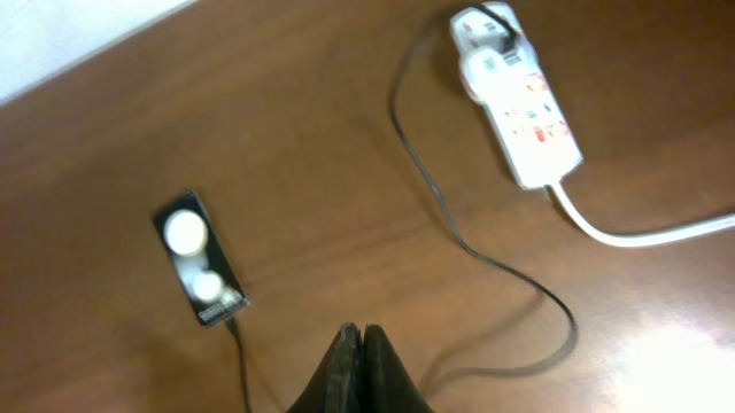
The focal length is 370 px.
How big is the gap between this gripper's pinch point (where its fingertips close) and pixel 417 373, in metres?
0.354

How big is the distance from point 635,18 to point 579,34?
5.9 cm

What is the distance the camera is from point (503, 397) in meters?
0.392

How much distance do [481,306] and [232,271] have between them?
29.7cm

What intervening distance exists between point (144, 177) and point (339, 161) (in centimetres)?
27.3

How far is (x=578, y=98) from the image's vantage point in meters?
0.411

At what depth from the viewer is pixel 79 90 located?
53.9cm

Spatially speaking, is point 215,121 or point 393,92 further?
point 215,121

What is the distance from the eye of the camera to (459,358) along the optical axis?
40.4 cm

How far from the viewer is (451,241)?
419 millimetres

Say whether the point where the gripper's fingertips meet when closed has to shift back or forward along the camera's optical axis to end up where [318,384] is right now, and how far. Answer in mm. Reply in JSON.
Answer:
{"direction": "back", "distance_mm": 30}

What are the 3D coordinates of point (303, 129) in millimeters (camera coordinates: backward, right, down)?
(-467, -76, -96)

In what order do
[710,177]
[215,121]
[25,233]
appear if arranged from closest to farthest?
[710,177] → [215,121] → [25,233]

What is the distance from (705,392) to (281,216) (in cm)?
47.5

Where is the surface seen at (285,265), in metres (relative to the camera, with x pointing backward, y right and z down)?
(-0.451, -0.095, 0.072)

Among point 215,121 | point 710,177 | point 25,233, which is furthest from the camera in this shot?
point 25,233

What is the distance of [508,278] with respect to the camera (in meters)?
0.404

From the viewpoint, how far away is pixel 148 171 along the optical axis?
0.502 m

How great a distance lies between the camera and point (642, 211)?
386mm

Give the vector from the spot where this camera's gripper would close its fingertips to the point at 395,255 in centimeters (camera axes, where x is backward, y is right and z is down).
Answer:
(-33.3, 3.6, 2.2)

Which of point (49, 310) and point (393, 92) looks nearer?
point (393, 92)

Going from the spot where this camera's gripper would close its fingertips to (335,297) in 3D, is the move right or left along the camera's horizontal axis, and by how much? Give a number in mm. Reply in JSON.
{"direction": "left", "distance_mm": 33}

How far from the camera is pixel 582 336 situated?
1.261ft

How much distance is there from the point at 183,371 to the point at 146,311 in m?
0.091

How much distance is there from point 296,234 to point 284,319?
0.102 m

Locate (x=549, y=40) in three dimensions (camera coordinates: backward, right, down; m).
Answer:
(-0.423, 0.212, -0.189)

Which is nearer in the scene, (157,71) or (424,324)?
(424,324)
